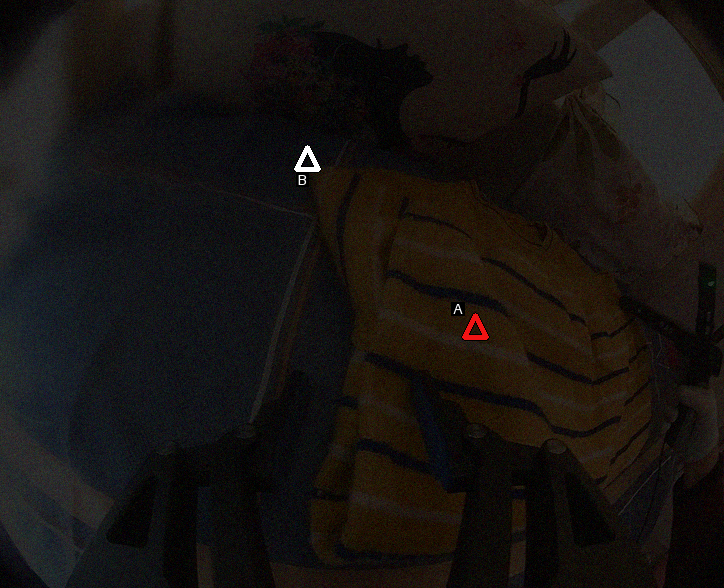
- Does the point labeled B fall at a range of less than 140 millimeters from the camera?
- Nope
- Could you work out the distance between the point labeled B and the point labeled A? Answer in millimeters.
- 187 millimeters
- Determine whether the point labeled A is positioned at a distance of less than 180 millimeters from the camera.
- Yep
